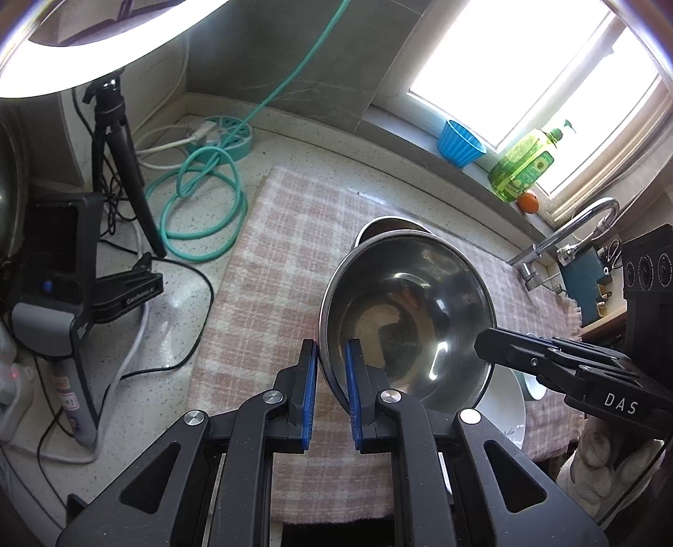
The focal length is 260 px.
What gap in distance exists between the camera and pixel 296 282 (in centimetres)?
27.5

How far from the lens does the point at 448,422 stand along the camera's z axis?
0.219 feet

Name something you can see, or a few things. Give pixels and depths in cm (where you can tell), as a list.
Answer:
- pink checked cloth (290, 235): 30.0 cm
- bright window (526, 67)

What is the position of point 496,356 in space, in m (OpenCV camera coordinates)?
(0.093, 0.043, 0.120)

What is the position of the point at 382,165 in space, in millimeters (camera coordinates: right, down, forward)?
(101, -231, 482)

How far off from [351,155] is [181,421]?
0.508 metres

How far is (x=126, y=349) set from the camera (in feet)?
0.654

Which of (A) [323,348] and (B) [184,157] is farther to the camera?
(B) [184,157]

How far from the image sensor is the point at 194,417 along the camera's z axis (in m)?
0.064

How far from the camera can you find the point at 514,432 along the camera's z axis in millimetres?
239

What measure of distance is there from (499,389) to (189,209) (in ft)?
1.605

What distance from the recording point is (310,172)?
1.357 ft

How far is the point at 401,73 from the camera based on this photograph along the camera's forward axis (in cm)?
40.1

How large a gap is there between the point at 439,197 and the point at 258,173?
39.3 centimetres

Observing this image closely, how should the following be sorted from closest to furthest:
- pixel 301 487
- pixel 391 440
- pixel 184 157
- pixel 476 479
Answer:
pixel 476 479 → pixel 391 440 → pixel 301 487 → pixel 184 157

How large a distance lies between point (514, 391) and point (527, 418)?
6.08 inches

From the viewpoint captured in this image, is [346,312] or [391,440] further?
[346,312]

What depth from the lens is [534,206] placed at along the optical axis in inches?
20.57
